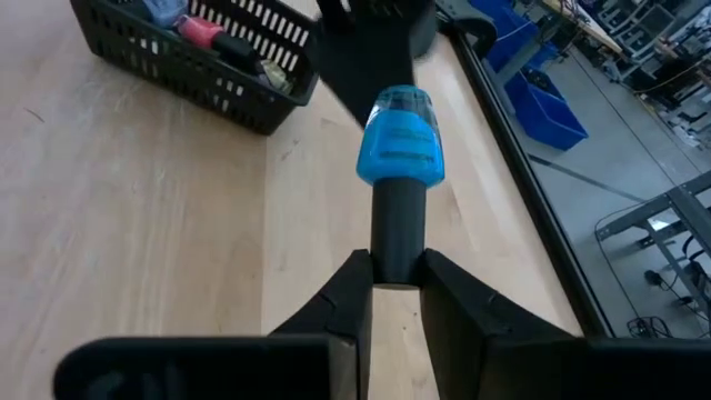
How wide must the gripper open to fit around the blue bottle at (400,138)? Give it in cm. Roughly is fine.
approximately 2cm
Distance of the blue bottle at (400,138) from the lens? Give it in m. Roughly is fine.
approximately 0.10m
